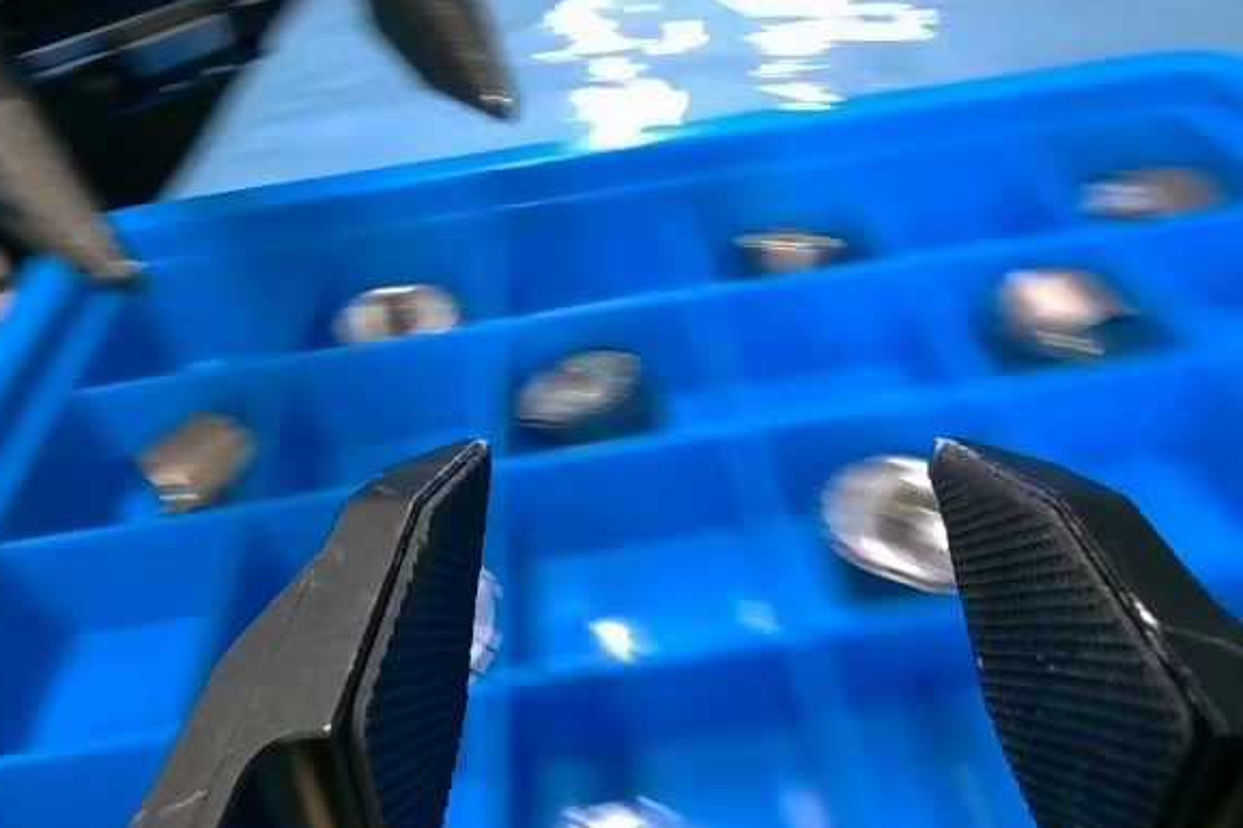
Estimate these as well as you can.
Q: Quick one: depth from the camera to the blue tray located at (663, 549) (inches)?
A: About 7.2 in from the camera.
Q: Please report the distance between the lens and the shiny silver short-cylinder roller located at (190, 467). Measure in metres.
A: Its depth is about 0.183 m.
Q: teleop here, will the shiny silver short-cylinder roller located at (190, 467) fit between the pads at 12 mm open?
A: no
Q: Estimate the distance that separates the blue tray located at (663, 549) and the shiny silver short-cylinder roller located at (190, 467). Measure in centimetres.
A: It's about 10.4 cm.
